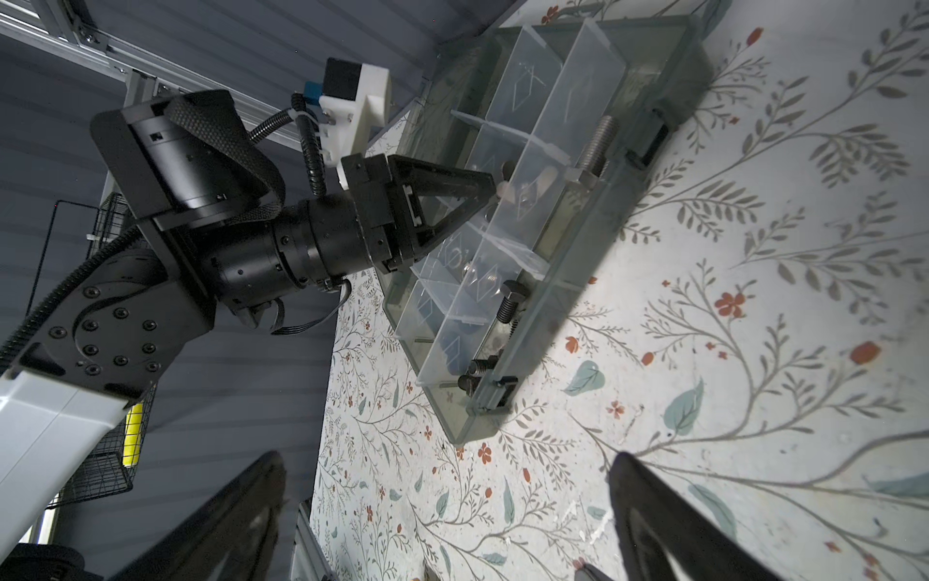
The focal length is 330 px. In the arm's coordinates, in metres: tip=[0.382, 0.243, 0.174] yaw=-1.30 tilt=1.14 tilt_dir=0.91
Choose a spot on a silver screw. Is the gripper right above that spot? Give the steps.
Silver screw: at (595, 145)
Where the gripper would land: (667, 437)
Offset right in the image ≈ 0.002 m
Offset up in the image ≈ 0.180 m
Image right, in the arm's axes = (cos(yaw), sin(yaw)) = (cos(-1.30), sin(-1.30)) = (0.267, -0.964)
Image up, in the arm's axes = (-sin(yaw), cos(yaw)) = (0.964, 0.267)
Move = offset right * image right + offset up * image up = 0.002 * (0.267, -0.964) + 0.180 * (0.964, 0.267) = (0.174, 0.046) m
New position = tip + move = (0.382, 0.243) + (0.174, 0.046) = (0.556, 0.289) m
Distance to move = sqrt(0.174^2 + 0.046^2) = 0.180 m
Lined up (within 0.02 m)? 0.180 >= 0.02, so no
